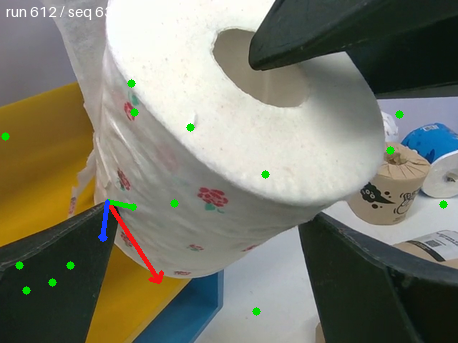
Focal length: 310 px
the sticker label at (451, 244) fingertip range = 15 in
